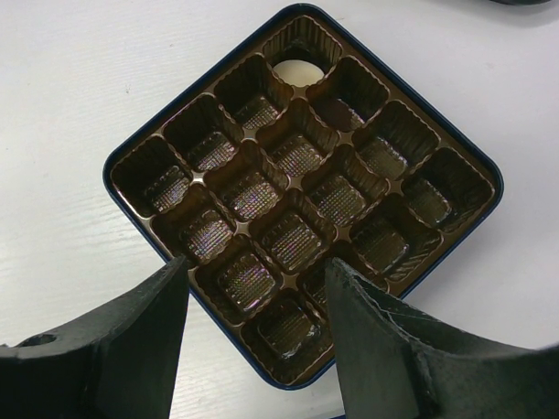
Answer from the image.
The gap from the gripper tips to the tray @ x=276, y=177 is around 0.13 metres.
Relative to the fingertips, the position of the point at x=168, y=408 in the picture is lower.
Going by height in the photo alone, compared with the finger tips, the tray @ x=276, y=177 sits higher.
